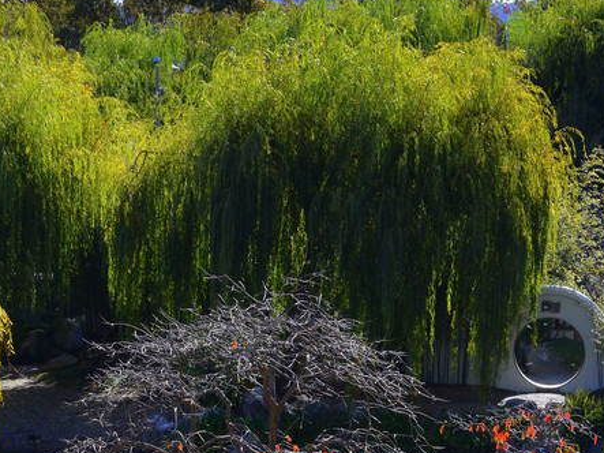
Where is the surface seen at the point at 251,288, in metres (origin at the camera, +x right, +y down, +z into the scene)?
(-0.64, 0.78, 13.42)

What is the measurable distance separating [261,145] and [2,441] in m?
5.39

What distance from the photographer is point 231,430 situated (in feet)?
26.1

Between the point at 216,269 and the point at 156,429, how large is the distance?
2203mm

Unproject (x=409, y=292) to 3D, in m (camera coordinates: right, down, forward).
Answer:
(1.33, 0.82, 13.30)

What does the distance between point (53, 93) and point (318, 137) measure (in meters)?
4.16

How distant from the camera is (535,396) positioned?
14.8 metres

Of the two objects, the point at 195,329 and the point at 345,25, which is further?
the point at 345,25

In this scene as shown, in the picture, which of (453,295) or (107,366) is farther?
(107,366)

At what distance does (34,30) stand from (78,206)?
598 cm

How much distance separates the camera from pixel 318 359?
9.41 metres

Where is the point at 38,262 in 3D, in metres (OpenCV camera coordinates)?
(-3.80, 0.52, 15.13)

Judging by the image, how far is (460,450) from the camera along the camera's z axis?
1365 cm

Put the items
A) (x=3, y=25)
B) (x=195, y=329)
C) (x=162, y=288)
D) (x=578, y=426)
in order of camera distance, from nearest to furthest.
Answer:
(x=195, y=329) → (x=578, y=426) → (x=162, y=288) → (x=3, y=25)

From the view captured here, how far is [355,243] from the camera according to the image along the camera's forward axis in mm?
13105

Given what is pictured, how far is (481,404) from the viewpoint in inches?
556

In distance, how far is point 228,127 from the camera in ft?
44.2

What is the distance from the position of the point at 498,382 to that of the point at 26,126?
7676 mm

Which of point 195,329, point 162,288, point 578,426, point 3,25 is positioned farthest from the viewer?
point 3,25

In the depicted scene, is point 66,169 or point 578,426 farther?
point 66,169

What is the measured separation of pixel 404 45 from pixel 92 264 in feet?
20.4

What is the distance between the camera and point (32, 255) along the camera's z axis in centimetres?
1501

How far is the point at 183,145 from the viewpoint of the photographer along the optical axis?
14051 mm
